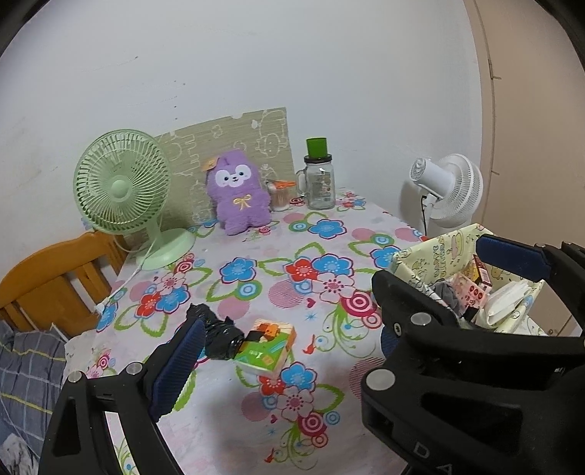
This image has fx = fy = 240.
**Question:** Compute the depth of point <374, 270> in camera coordinates.
**Answer:** 38.5 cm

**Question:** Estimate the distance that separates point <374, 270> and point <97, 223>.
**Answer:** 54.5 cm

**Question:** what is distance of point <381, 358> to the camera
**Answer:** 24.2 cm

**Question:** In terms of depth, which comes first from the camera: point <140, 83> or point <110, 191>?
**Answer:** Point <110, 191>

**Question:** Quick check: how far is point <140, 83> from point <110, 191>?
**Answer:** 34.4 cm

**Question:** Tell me the distance between the camera and point <337, 279>.
**Answer:** 37.8 cm

